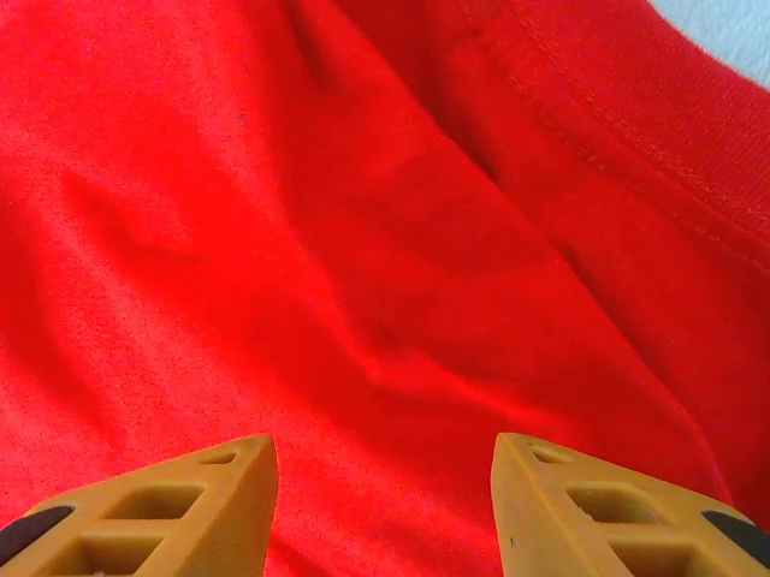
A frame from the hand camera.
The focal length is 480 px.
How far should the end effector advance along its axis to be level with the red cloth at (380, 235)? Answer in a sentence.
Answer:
Along where the gripper points, the separation between its tips and the red cloth at (380, 235) is 4.0 centimetres.
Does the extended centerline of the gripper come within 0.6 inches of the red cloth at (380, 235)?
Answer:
no
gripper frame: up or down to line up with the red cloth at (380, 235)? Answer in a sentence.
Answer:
In the gripper frame, the vertical direction toward the red cloth at (380, 235) is up.
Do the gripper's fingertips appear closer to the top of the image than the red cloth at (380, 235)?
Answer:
No.
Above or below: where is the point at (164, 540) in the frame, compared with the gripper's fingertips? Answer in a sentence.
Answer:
In the frame, the point at (164, 540) is below the gripper's fingertips.
